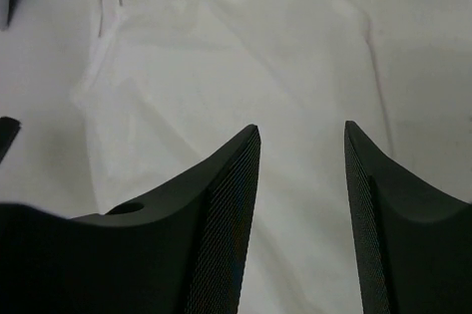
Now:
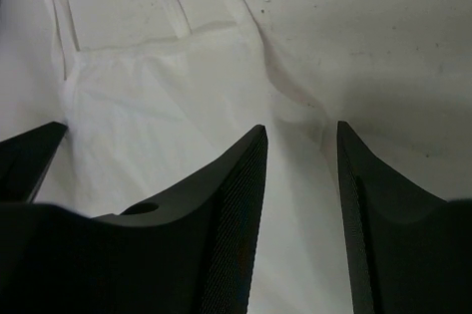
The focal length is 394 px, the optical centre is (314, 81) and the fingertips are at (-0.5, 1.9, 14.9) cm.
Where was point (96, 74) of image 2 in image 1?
[141, 20]
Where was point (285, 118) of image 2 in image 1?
[336, 28]
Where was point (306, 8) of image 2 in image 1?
out of view
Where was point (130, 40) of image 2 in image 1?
out of view
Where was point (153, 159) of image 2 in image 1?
[189, 93]
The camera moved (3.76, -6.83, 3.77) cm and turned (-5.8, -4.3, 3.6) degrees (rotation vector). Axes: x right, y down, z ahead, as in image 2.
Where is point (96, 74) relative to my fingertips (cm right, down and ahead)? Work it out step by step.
Match in image 1: (141, 20)
Lens distortion: small
Corrected for the turn = (141, 20) rotated by (5.8, 4.3, -3.6) degrees = (168, -9)
Shift in y = -9 - 74 = -83 px
Pixels from centre = -9 - 81 = -90 px
Depth = (focal length * move down - pixels from centre * move ahead) / shift = (394 * (-6.83) - (-90) * 3.77) / (-83) = (-2691.02 - (-339.3)) / (-83) = -2351.72 / (-83) = 28.3 cm
Right of the camera = (x - centre x) * depth / focal length = (96 - 314) * 28.3 / 394 = -15.7 cm
Down from the camera = (y - centre y) * depth / focal length = (74 - 81) * 28.3 / 394 = -0.5 cm
Offset = (right, down, depth) - fingertips = (-15.7, -0.5, 28.3) - (-0.5, 1.9, 14.9) = (-15.2, -2.4, 13.4) cm
Between the fingers? no
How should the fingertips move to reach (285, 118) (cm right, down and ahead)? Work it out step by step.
Match in image 1: (336, 28)
Lens distortion: small
Corrected for the turn = (336, 28) rotated by (5.8, 4.3, -3.6) degrees = (362, -16)
Shift in y = -16 - 118 = -134 px
Pixels from centre = -16 - 81 = -97 px
Depth = (focal length * move down - pixels from centre * move ahead) / shift = (394 * (-6.83) - (-97) * 3.77) / (-134) = (-2691.02 - (-365.69)) / (-134) = -2325.33 / (-134) = 17.4 cm
Right of the camera = (x - centre x) * depth / focal length = (285 - 314) * 17.4 / 394 = -1.3 cm
Down from the camera = (y - centre y) * depth / focal length = (118 - 81) * 17.4 / 394 = 1.6 cm
Offset = (right, down, depth) - fingertips = (-1.3, 1.6, 17.4) - (-0.5, 1.9, 14.9) = (-0.8, -0.3, 2.5) cm
Between the fingers? no
